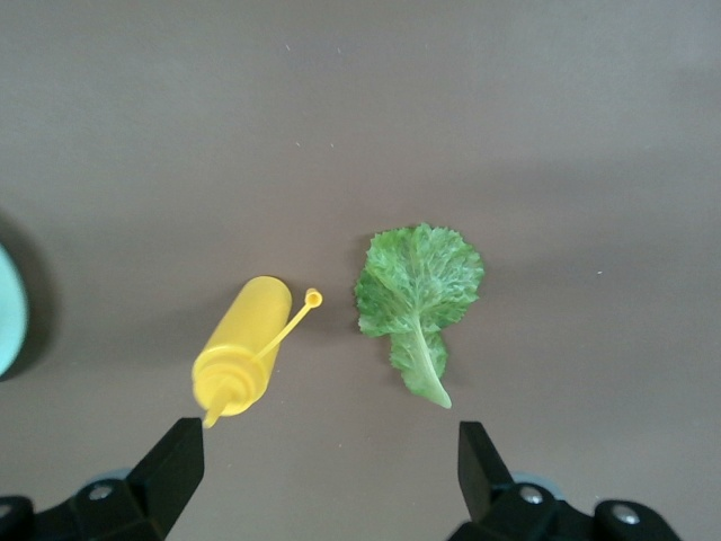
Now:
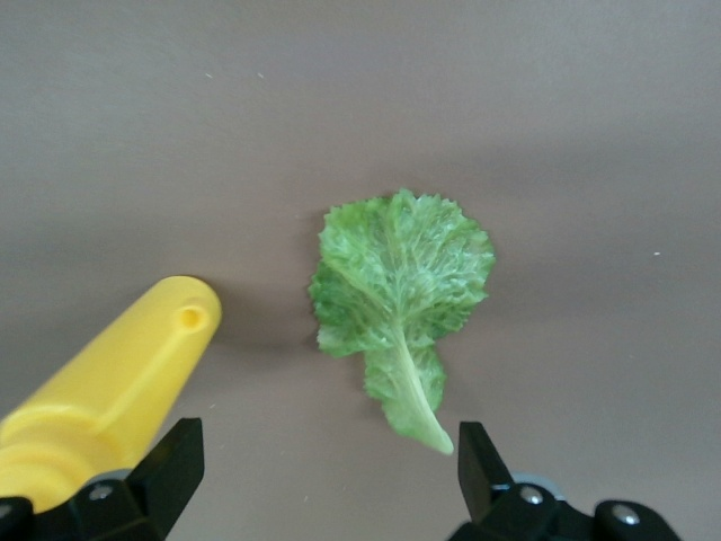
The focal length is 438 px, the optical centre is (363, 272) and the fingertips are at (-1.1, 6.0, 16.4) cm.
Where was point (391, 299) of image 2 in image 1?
[412, 297]
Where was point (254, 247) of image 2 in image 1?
[317, 258]
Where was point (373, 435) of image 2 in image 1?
[393, 397]
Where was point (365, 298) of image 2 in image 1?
[393, 296]
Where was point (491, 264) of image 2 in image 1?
[482, 275]
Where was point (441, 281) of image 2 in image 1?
[446, 286]
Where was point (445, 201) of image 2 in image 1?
[451, 231]
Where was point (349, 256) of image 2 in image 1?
[386, 267]
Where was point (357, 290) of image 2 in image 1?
[389, 290]
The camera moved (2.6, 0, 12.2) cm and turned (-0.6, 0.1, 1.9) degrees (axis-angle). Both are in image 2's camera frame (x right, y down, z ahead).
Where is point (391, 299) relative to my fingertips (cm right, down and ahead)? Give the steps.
In image 1: (412, 297)
Lens distortion: small
Corrected for the turn = (412, 297) rotated by (0.6, -0.1, -1.9) degrees = (412, 291)
Shift in x = 412 − 391 = 21 px
Pixels from centre = 412 − 363 = 49 px
Depth = (focal length × move right − pixels from centre × move ahead) ÷ shift = (438 × 2.6 − 49 × 12.2) ÷ 21 = (1138.8 − 597.8) ÷ 21 = 541 ÷ 21 = 25.8 cm
Right of the camera = (x − centre x) × depth ÷ focal length = (391 − 363) × 25.8 ÷ 438 = 1.6 cm
Down from the camera = (y − centre y) × depth ÷ focal length = (299 − 272) × 25.8 ÷ 438 = 1.6 cm
Offset = (right, down, depth) − fingertips = (1.6, 1.6, 25.8) − (-1.1, 6.0, 16.4) = (2.7, -4.4, 9.4) cm
Between the fingers? no
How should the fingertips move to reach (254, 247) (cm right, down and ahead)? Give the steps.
In image 1: (317, 258)
Lens distortion: small
Corrected for the turn = (317, 258) rotated by (0.6, -0.1, -1.9) degrees = (316, 255)
Shift in x = 316 − 254 = 62 px
Pixels from centre = 316 − 363 = -47 px
Depth = (focal length × move right − pixels from centre × move ahead) ÷ shift = (438 × 2.6 − (-47) × 12.2) ÷ 62 = (1138.8 − (-573.4)) ÷ 62 = 1712.2 ÷ 62 = 27.6 cm
Right of the camera = (x − centre x) × depth ÷ focal length = (254 − 363) × 27.6 ÷ 438 = -6.9 cm
Down from the camera = (y − centre y) × depth ÷ focal length = (247 − 272) × 27.6 ÷ 438 = -1.6 cm
Offset = (right, down, depth) − fingertips = (-6.9, -1.6, 27.6) − (-1.1, 6.0, 16.4) = (-5.8, -7.6, 11.2) cm
Between the fingers? no
